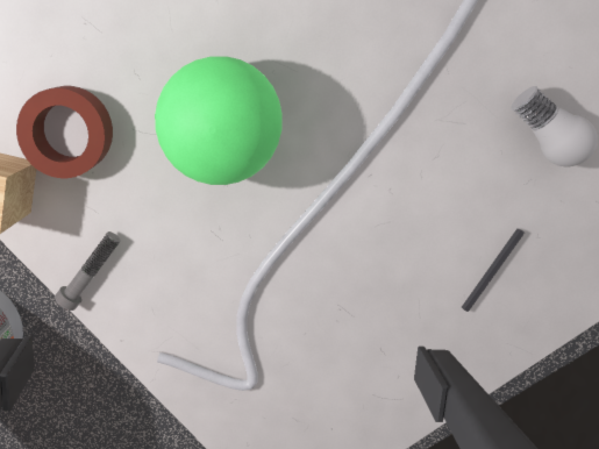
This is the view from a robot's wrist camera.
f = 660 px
Estimate the distance between the camera and the spot at x=241, y=364. Use centimeters. 42.0cm
How far away from the viewer does the bolt located at x=86, y=272 sit (centimeters)? 38.7cm
How far do you reckon the spot at x=407, y=105 is from the bolt located at x=86, y=272 (centimeters)? 21.1cm
How far is the bulb located at x=556, y=128 from me, looking through this camera (centimeters)? 36.0cm
Give me the depth of the ball located at x=218, y=120. Use centimeters. 31.1cm
Guess how far the spot at x=364, y=177 is from the lens. Use centimeters. 38.9cm
